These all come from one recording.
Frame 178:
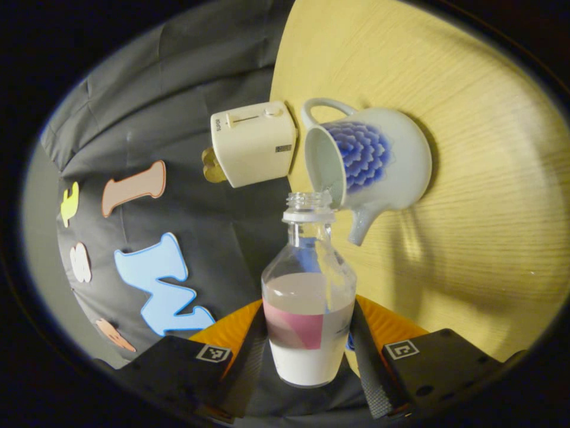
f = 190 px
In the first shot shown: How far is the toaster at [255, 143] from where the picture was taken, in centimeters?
about 31.8 cm
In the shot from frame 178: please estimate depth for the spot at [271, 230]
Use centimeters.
about 53.7 cm
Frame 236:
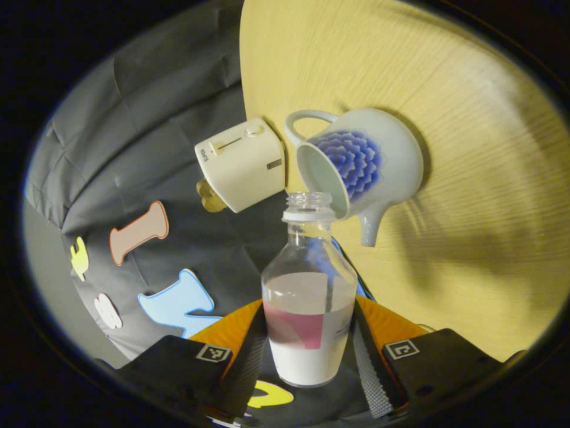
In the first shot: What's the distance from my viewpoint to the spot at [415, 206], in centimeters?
about 13.5 cm
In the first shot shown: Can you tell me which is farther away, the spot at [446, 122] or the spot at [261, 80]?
the spot at [261, 80]
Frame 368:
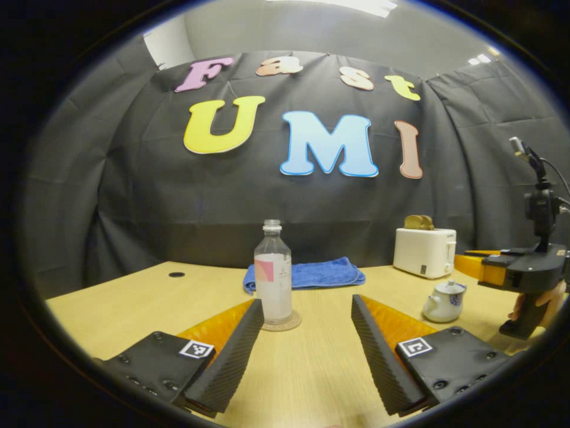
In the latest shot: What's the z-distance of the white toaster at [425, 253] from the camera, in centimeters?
about 45.3 cm
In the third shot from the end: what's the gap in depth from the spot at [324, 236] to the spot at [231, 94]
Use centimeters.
about 45.0 cm
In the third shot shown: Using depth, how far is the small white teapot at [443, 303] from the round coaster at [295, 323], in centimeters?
about 26.9 cm
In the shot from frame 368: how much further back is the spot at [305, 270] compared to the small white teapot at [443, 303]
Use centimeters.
about 35.5 cm
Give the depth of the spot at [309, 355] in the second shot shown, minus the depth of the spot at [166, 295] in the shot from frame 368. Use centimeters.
-27.9 cm
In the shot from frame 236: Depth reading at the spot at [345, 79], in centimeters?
about 11.8 cm
